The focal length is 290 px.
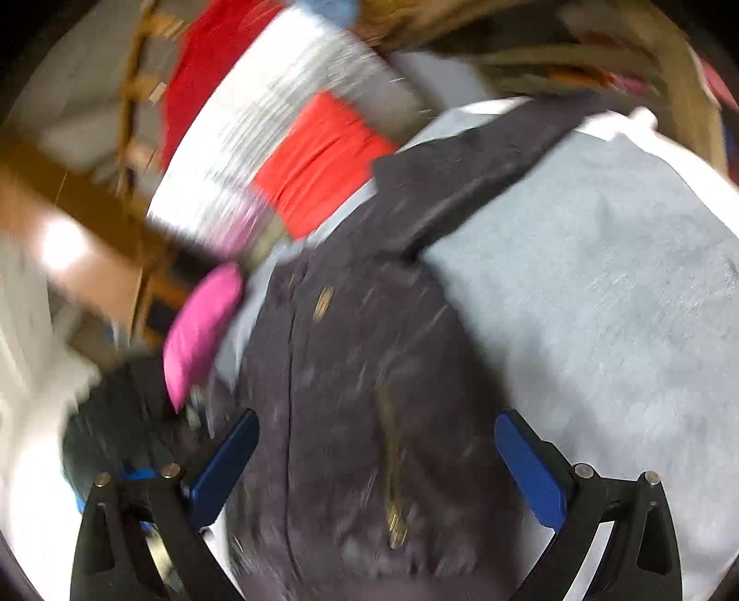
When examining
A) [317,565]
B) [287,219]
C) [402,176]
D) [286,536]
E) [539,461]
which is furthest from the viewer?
[287,219]

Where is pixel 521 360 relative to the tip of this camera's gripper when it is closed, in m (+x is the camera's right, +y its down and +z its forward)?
(0.105, -0.009, 0.058)

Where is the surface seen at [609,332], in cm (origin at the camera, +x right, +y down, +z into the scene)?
(15.5, 0.6, 14.2)

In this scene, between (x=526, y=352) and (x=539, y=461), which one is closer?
(x=539, y=461)

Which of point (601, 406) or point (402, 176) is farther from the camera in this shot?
point (402, 176)

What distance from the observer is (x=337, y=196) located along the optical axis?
2.499ft

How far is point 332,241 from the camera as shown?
450mm

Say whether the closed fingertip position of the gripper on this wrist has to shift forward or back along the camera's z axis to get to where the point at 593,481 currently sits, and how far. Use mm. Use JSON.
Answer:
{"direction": "back", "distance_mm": 75}

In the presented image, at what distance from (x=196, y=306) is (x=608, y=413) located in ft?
2.77

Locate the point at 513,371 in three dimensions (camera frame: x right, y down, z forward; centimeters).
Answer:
(10.0, 3.5, 18.8)

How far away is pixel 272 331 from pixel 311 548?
38.7 cm

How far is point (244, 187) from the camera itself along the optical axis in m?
0.91

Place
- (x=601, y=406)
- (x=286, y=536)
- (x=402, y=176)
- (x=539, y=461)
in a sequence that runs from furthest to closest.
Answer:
(x=402, y=176) > (x=286, y=536) > (x=601, y=406) > (x=539, y=461)

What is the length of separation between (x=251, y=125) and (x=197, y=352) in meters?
0.78

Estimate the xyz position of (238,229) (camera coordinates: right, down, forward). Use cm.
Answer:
(-55.9, -38.3, 101.9)

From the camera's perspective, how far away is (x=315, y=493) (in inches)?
9.18

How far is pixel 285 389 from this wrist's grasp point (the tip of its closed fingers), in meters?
0.27

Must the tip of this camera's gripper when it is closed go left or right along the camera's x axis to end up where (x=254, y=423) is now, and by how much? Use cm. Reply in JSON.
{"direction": "left", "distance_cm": 4.8}

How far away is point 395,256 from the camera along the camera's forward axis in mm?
320

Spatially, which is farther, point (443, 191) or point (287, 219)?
point (287, 219)

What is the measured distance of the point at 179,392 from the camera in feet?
2.17

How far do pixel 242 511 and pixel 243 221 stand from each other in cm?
102.3

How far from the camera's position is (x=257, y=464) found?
1.122ft

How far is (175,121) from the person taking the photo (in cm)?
64.2

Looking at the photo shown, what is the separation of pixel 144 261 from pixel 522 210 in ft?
4.11

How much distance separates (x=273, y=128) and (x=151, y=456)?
44.91 inches

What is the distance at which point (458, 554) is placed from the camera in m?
0.12
